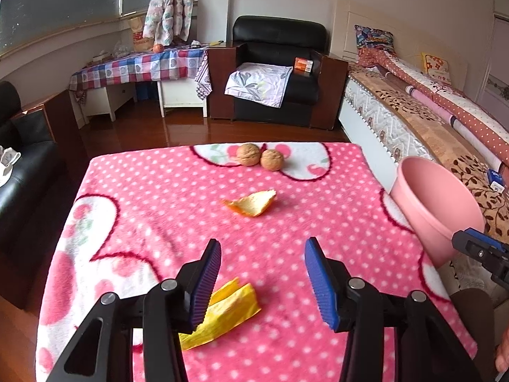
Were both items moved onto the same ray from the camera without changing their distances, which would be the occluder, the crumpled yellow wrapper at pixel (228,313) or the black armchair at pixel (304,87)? the crumpled yellow wrapper
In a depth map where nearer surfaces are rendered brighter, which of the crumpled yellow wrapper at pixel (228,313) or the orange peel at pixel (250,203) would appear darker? the orange peel
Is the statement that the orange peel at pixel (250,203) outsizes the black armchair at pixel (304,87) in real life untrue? yes
